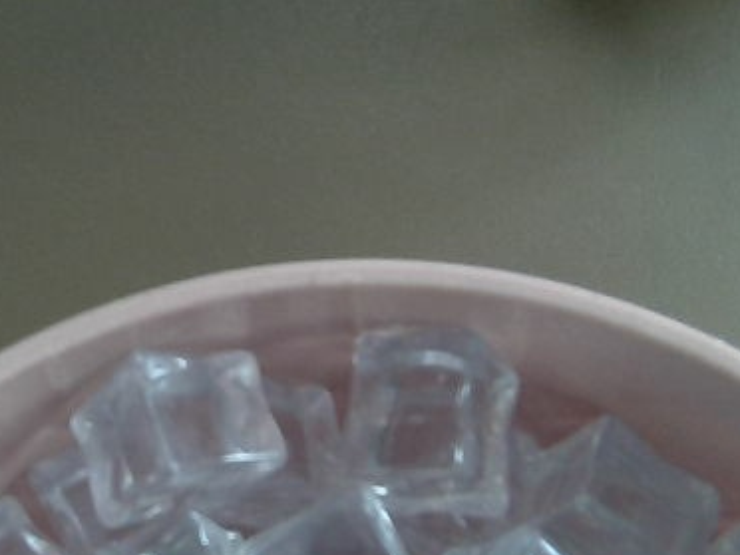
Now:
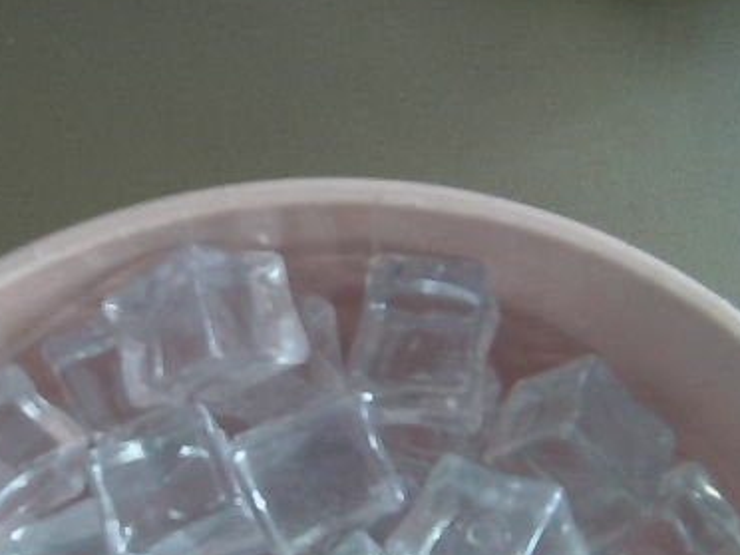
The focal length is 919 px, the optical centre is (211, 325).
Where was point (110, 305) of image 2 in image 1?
[80, 423]
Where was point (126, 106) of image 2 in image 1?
[108, 219]
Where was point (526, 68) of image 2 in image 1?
[508, 115]
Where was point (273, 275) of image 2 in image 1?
[244, 375]
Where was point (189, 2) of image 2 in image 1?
[157, 110]
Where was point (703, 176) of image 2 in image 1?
[720, 192]
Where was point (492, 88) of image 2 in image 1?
[476, 141]
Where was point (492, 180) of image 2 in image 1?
[493, 232]
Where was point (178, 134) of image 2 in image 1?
[163, 238]
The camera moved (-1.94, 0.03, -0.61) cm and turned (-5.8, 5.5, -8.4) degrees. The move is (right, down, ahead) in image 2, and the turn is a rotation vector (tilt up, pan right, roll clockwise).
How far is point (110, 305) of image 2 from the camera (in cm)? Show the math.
In image 1: (80, 423)
Lens distortion: small
Without the rotation = (80, 423) rotated by (5.8, -5.5, 8.4) degrees = (-17, 304)
Shift in x = -17 - 110 = -127 px
Pixels from centre = -17 - 211 = -228 px
Depth = (focal length * move right - pixels from centre * move ahead) / shift = (919 * (-1.94) - (-228) * (-0.61)) / (-127) = (-1782.86 - 139.08) / (-127) = -1921.94 / (-127) = 15.1 cm
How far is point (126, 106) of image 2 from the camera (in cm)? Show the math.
In image 1: (108, 219)
Lens distortion: small
Without the rotation = (108, 219) rotated by (5.8, -5.5, 8.4) degrees = (39, 100)
Shift in x = 39 - 126 = -87 px
Pixels from centre = 39 - 211 = -172 px
Depth = (focal length * move right - pixels from centre * move ahead) / shift = (919 * (-1.94) - (-172) * (-0.61)) / (-87) = (-1782.86 - 104.92) / (-87) = -1887.78 / (-87) = 21.7 cm
